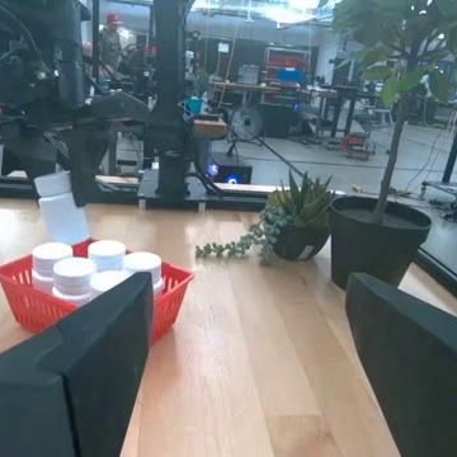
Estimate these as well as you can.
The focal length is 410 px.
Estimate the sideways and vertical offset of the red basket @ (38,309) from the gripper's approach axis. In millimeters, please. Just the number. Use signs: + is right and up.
-162, -132

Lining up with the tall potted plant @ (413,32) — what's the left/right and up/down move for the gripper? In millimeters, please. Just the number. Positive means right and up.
180, 96

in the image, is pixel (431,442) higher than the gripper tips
no

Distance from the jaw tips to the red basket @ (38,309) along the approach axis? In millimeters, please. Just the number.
209

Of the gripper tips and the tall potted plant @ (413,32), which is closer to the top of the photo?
the tall potted plant @ (413,32)

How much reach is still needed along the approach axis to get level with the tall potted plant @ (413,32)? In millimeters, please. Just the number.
339

